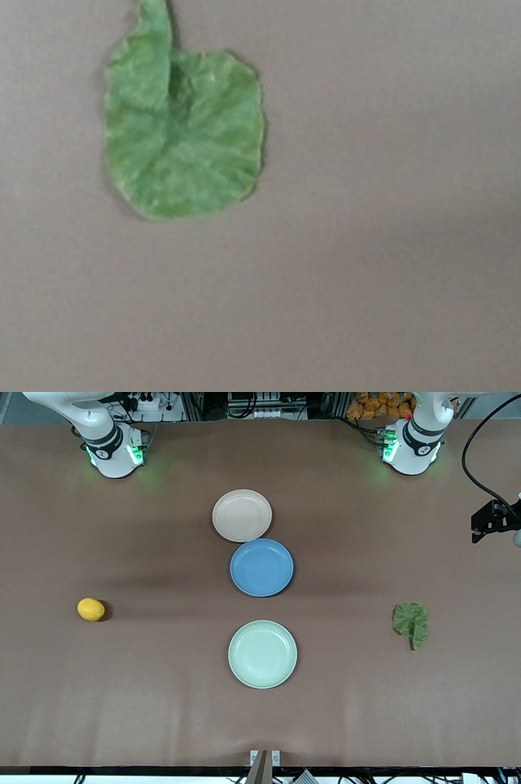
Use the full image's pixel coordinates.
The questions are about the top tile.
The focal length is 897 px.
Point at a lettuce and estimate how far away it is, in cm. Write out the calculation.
Position in the image: (183, 118)
Edges: (105, 105), (261, 105)
Apparent span = 261 - 105 = 156 px
Actual span ~ 10.0 cm
Depth = focal length * actual span / apparent span = 897 * 10.0 / 156 = 57.5 cm
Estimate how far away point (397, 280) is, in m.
0.580
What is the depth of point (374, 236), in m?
0.578
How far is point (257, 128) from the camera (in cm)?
57.1
